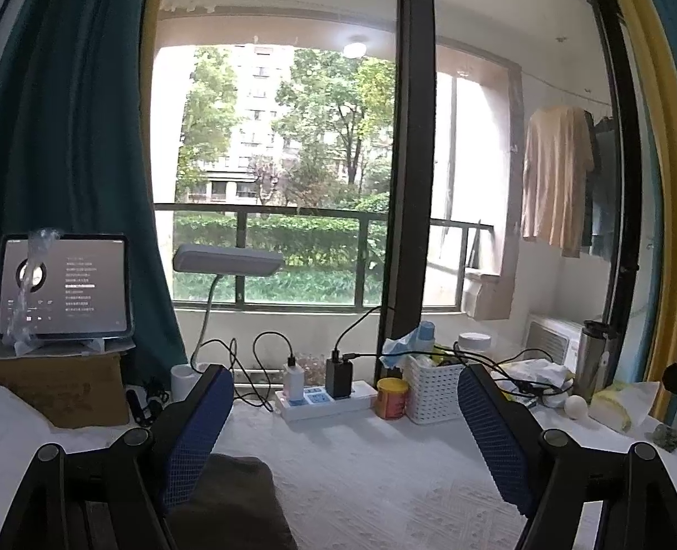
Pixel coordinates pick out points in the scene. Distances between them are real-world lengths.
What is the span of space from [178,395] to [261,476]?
0.228 metres

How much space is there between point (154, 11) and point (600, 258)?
7.640ft

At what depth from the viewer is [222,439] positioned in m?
0.471

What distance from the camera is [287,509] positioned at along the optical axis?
1.131 feet

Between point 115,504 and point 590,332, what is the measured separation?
2.456 feet

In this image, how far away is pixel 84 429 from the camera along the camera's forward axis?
0.381 m

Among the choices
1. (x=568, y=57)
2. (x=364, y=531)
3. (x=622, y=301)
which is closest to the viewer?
(x=364, y=531)

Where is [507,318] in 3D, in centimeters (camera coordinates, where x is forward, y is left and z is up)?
(223.6, -120.8, -31.5)

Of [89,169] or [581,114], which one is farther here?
[581,114]

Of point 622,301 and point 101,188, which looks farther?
point 622,301

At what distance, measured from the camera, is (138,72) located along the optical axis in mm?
406

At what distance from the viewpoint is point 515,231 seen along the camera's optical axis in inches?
82.39

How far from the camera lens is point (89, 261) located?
445 mm

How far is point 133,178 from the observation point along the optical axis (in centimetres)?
45.6

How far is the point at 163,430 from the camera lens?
0.080 m

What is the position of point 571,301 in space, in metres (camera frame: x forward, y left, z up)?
(1.962, -1.598, -0.180)

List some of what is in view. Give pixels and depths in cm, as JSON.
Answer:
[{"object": "white textured cloth", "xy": [395, 510], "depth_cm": 35.0}, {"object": "tablet", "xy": [63, 289], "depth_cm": 40.3}, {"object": "dark brown-grey garment", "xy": [233, 539], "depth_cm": 26.6}]

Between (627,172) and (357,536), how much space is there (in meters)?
1.213
